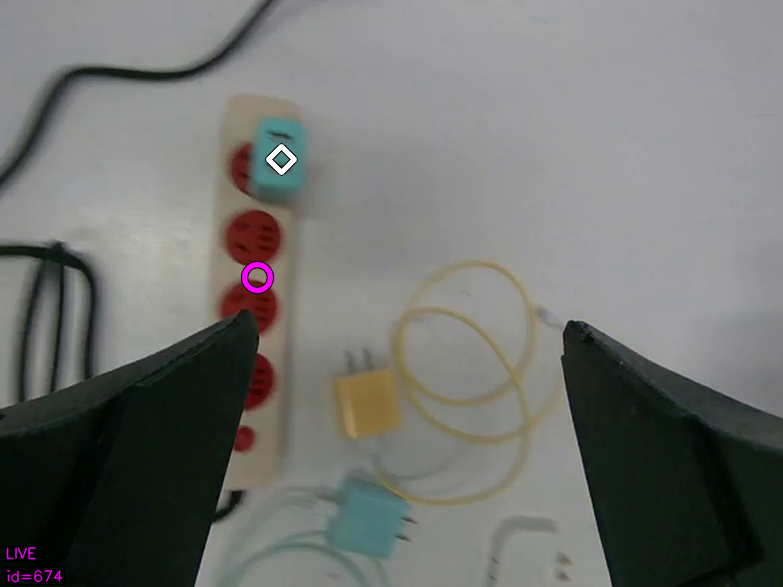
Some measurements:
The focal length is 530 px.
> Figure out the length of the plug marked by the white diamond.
I make the plug marked by the white diamond about 5.3 cm.
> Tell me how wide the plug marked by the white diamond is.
3.2 cm, roughly.
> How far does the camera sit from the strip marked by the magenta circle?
Looks like 33.7 cm.
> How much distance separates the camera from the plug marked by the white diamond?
The plug marked by the white diamond sits about 31.6 cm away.
